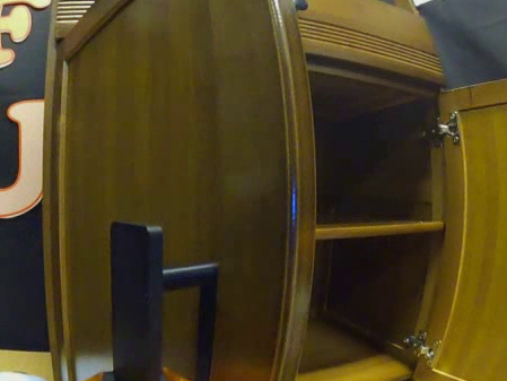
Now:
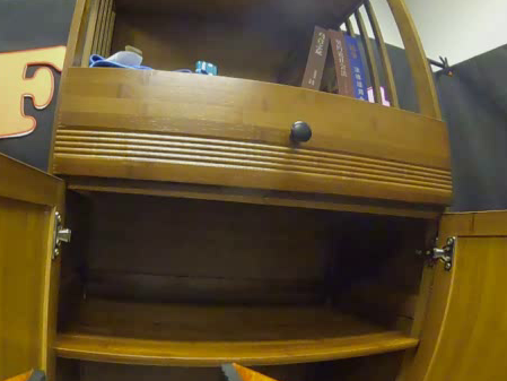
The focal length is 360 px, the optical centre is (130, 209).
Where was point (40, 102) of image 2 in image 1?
[17, 36]
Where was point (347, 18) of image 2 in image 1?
out of view
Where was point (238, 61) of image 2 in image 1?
out of view
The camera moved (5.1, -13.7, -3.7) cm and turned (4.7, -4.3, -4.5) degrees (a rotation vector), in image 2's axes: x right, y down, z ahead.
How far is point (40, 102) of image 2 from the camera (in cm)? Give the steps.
Same point in image 1: (17, 36)
Lens distortion: too large to triangulate
Depth by eye: about 95.1 cm
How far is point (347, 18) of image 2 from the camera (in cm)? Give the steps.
Same point in image 1: out of view, so can't triangulate
Depth by eye: about 66.8 cm
